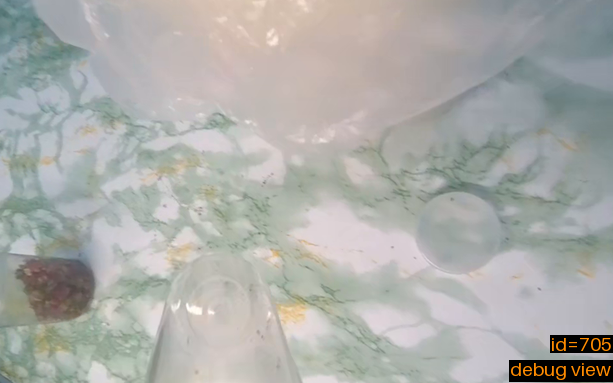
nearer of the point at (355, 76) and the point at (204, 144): point at (355, 76)
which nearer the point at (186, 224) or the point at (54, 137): point at (186, 224)
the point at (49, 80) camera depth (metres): 0.483
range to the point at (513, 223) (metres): 0.341
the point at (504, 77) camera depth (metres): 0.360
